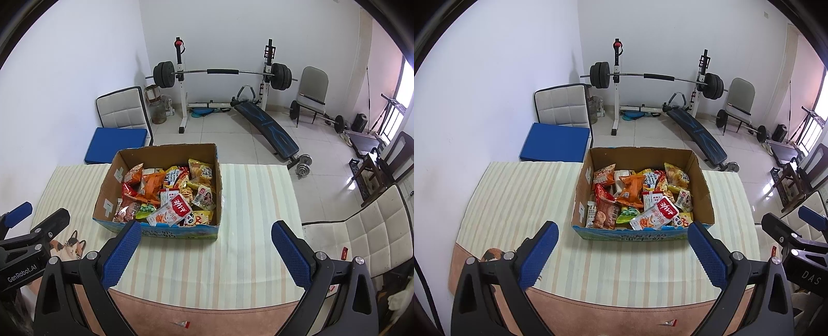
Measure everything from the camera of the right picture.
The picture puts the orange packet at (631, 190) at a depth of 45.8 centimeters.
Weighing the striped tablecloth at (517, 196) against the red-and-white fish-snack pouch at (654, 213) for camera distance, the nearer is the red-and-white fish-snack pouch.
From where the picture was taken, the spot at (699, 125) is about 180.6 centimeters away.
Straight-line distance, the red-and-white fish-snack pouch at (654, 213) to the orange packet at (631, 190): 9.6 centimeters.
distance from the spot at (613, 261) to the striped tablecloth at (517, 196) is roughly 44.7 centimeters
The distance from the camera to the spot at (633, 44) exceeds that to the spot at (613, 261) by 117.7 centimeters.
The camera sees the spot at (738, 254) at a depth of 6.5 centimeters.
